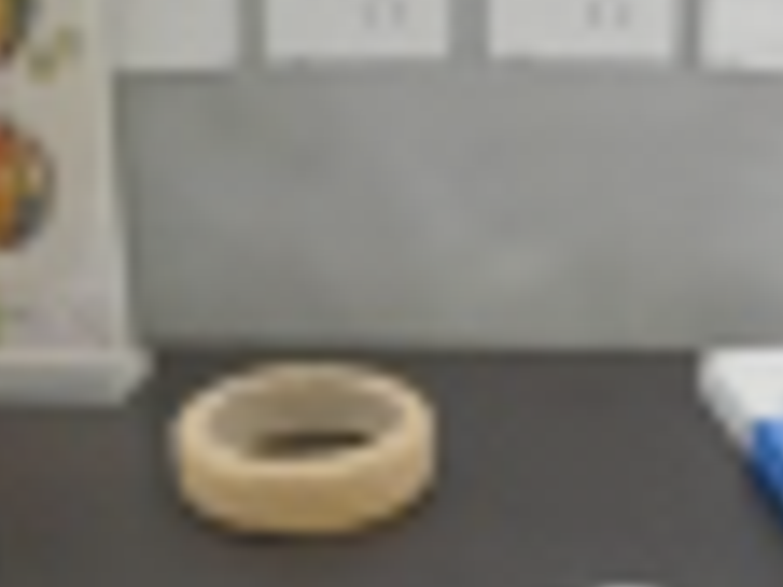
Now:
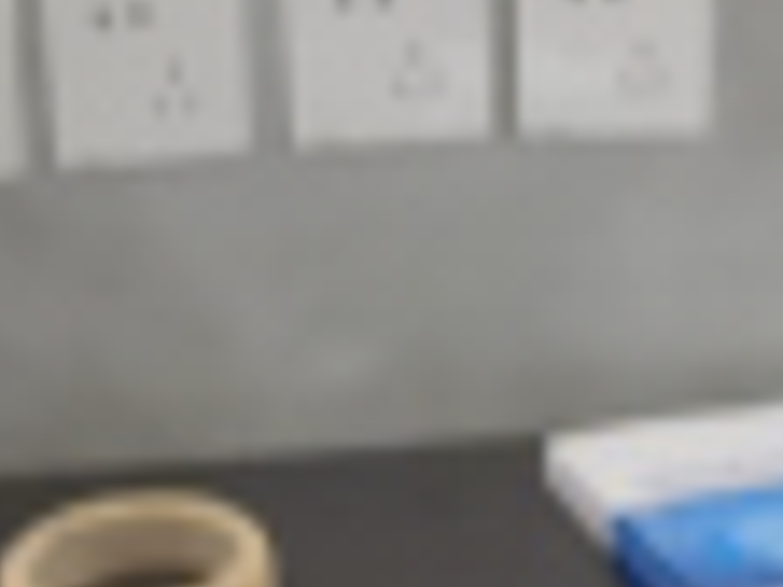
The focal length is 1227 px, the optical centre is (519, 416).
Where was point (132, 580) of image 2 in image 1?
[301, 437]
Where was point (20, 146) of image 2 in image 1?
[233, 40]
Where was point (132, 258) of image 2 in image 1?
[330, 152]
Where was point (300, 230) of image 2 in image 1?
[489, 138]
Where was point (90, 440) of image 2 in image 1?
[278, 316]
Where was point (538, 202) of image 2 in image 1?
[714, 131]
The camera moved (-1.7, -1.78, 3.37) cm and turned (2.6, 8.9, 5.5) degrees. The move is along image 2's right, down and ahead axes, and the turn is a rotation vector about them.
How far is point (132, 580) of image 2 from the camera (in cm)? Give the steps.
Same point in image 1: (301, 437)
Lens distortion: too large to triangulate
Depth ~ 45.4 cm
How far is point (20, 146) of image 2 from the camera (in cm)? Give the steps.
Same point in image 1: (233, 40)
Lens distortion: too large to triangulate
Depth ~ 49.6 cm
